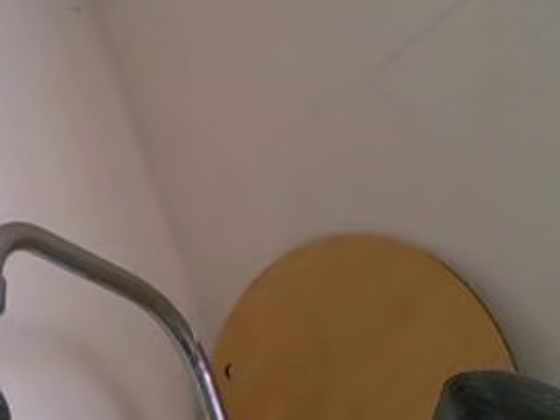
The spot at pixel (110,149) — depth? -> 81.6 centimetres
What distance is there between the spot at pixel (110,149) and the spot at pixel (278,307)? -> 26.3 centimetres
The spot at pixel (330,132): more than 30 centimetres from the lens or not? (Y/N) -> Y
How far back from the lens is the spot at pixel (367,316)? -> 59.6 centimetres
